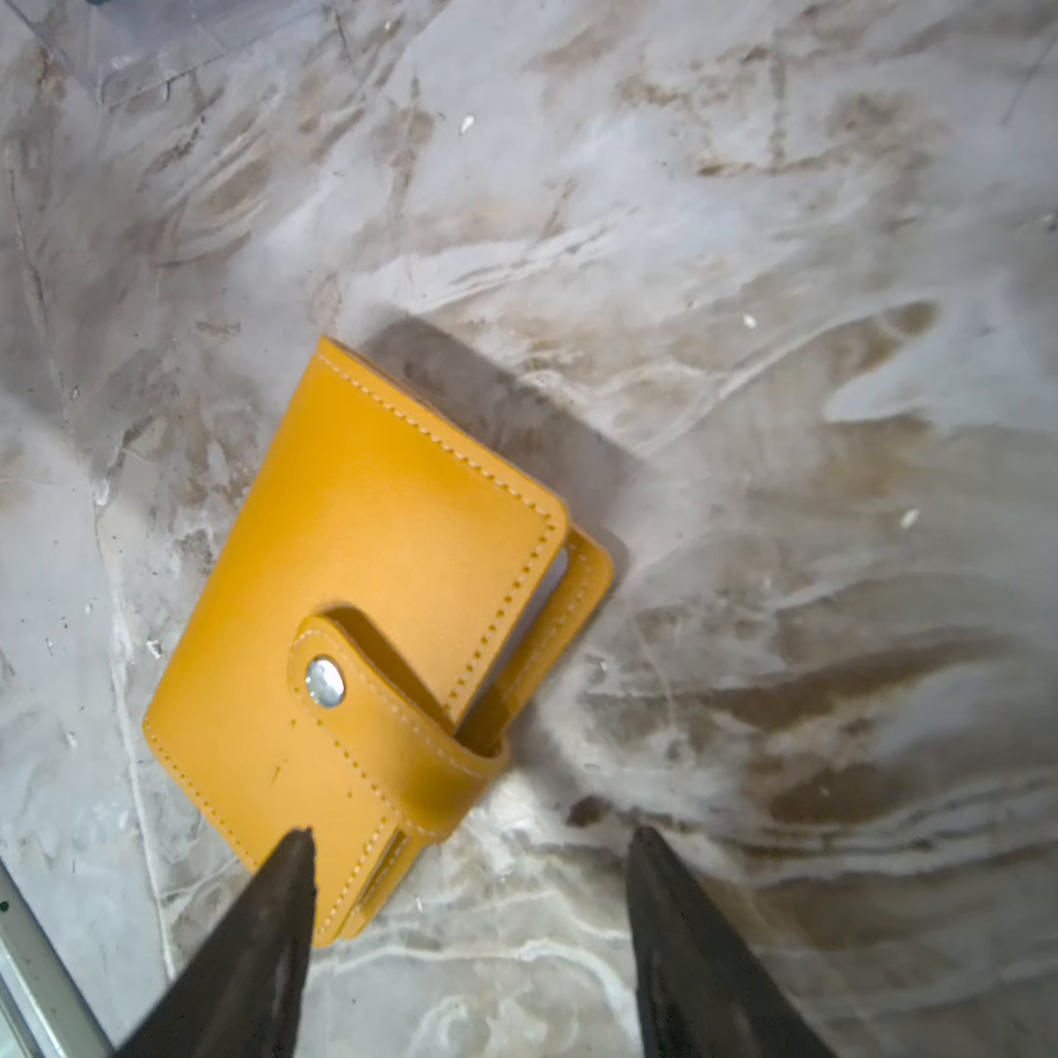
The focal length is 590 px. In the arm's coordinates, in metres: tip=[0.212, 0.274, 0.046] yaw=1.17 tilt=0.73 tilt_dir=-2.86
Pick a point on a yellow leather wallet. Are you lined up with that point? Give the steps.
Yellow leather wallet: at (409, 582)
Spot straight below the gripper: (537, 797)
Gap right in the picture: about -0.016 m
Gap up in the picture: about 0.041 m
Picture right, in the arm's axes = (cos(yaw), sin(yaw)) = (cos(1.17), sin(1.17)) = (0.390, 0.921)
Picture up, in the arm's axes = (-sin(yaw), cos(yaw)) = (-0.921, 0.390)
Move = gap right * picture right + gap up * picture up = -0.016 * (0.390, 0.921) + 0.041 * (-0.921, 0.390) = (-0.044, 0.001) m
Goal = tip + move = (0.212, 0.274) + (-0.044, 0.001) = (0.168, 0.275) m
Length of the move = sqrt((-0.044)^2 + 0.001^2) = 0.044 m
Lined up (within 0.02 m)? 0.044 >= 0.02, so no
